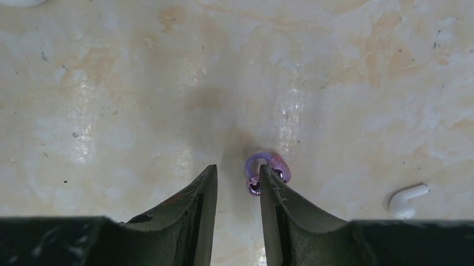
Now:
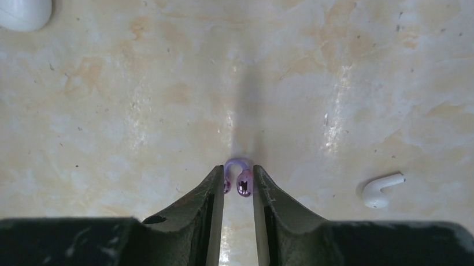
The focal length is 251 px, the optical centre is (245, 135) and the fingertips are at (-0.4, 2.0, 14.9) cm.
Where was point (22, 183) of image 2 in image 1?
out of view
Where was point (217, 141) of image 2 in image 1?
[248, 152]
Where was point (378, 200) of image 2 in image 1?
[406, 211]
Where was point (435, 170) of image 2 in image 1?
[453, 181]
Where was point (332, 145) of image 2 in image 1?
[365, 156]
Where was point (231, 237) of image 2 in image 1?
[253, 255]
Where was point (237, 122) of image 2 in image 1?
[272, 132]
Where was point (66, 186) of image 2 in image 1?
[45, 207]
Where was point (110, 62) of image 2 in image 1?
[127, 55]
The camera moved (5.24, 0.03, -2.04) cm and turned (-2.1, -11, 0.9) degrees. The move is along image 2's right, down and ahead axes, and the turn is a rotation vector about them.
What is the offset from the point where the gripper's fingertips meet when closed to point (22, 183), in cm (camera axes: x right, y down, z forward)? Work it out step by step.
Same point in image 1: out of view, so can't triangulate
Depth by eye ≈ 20.8 cm
Right of the camera ≈ -18.8 cm
Down from the camera ≈ 4.1 cm
Offset = (right, down, depth) - fingertips = (-18.8, 4.1, 20.8) - (-0.4, 2.0, 14.9) = (-18.4, 2.1, 5.9) cm
Between the fingers? no
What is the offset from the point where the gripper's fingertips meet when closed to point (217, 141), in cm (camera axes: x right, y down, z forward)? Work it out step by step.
Same point in image 1: (248, 152)
Lens distortion: small
Corrected for the turn = (248, 152) rotated by (2.1, 11, -0.9) degrees = (297, 143)
Parallax in x = 297 - 217 = 80 px
Pixels from centre = 297 - 245 = 52 px
Depth = (focal length × move right - pixels from centre × move ahead) / parallax = (251 × 5.24 - 52 × (-2.04)) / 80 = (1315.24 - (-106.08)) / 80 = 1421.32 / 80 = 17.8 cm
Right of the camera = (x - centre x) × depth / focal length = (217 - 245) × 17.8 / 251 = -2.0 cm
Down from the camera = (y - centre y) × depth / focal length = (141 - 135) × 17.8 / 251 = 0.4 cm
Offset = (right, down, depth) - fingertips = (-2.0, 0.4, 17.8) - (-0.4, 2.0, 14.9) = (-1.6, -1.6, 2.9) cm
Between the fingers? no
